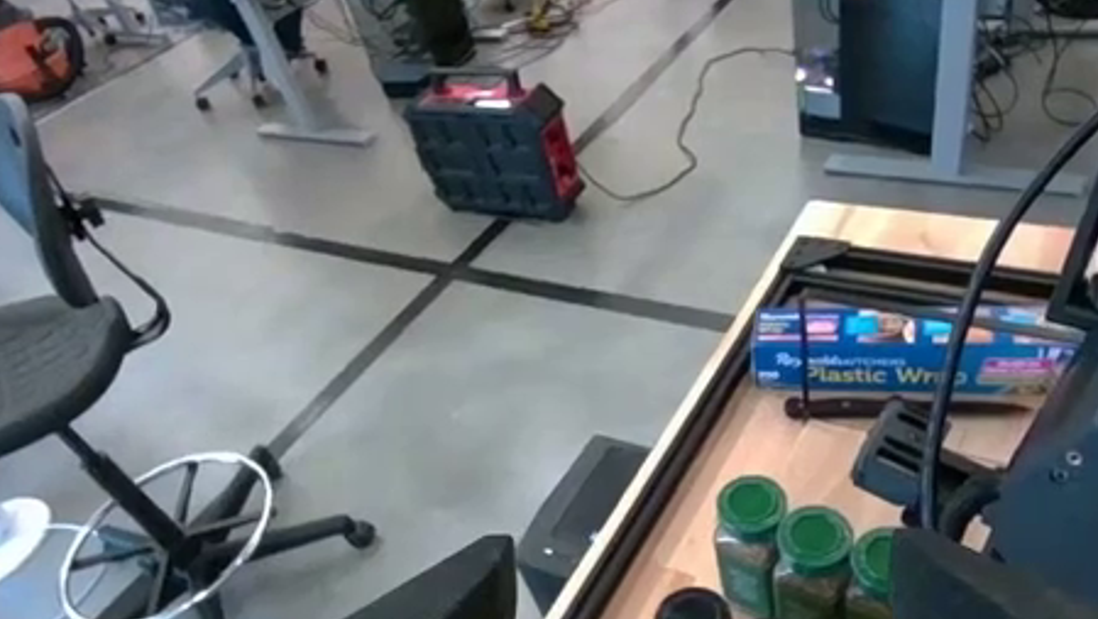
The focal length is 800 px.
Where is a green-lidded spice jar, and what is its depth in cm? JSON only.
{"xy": [817, 532], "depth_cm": 47.0}
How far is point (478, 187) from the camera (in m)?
2.69
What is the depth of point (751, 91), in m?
3.02
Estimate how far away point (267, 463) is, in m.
1.99
